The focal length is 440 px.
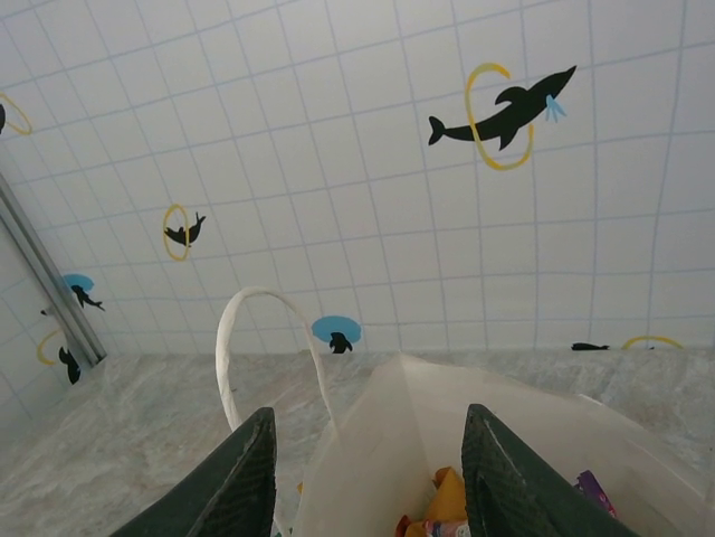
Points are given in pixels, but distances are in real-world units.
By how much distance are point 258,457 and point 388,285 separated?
60.6cm

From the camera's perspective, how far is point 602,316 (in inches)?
24.08

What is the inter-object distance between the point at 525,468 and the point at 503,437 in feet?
0.033

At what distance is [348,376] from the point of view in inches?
26.79

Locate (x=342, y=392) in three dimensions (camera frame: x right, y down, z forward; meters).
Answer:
(-0.029, 0.182, 0.650)

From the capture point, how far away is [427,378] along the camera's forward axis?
26.9 cm

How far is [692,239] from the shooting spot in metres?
0.533

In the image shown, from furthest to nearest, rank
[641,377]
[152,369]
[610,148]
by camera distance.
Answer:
[152,369] > [641,377] > [610,148]

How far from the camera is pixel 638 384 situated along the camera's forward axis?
539 millimetres

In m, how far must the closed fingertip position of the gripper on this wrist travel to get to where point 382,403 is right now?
0.185

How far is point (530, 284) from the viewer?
2.027 feet

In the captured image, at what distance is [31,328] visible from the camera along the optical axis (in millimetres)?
837

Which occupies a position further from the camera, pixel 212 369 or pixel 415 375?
pixel 212 369

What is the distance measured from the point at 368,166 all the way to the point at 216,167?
238 mm

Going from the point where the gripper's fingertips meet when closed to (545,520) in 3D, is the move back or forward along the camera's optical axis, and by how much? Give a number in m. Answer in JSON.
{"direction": "back", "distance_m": 0.041}

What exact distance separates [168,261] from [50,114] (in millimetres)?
292

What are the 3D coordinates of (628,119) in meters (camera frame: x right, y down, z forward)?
(0.303, -0.170, 0.492)

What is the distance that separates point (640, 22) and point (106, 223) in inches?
32.63

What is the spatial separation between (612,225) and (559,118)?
6.10 inches

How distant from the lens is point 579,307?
0.615m

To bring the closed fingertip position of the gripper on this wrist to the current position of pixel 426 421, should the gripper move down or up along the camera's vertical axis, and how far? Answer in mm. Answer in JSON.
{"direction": "down", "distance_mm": 64}

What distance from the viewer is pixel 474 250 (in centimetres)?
61.6

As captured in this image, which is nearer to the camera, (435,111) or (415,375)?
(415,375)

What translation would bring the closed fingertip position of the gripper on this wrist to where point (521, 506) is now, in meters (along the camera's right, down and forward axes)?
(0.021, -0.001, -0.033)

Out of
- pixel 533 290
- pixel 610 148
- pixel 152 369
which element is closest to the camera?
pixel 610 148

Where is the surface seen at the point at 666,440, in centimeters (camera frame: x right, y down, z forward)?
(32.7, 18.4, 46.4)

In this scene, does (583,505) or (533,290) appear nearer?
(583,505)
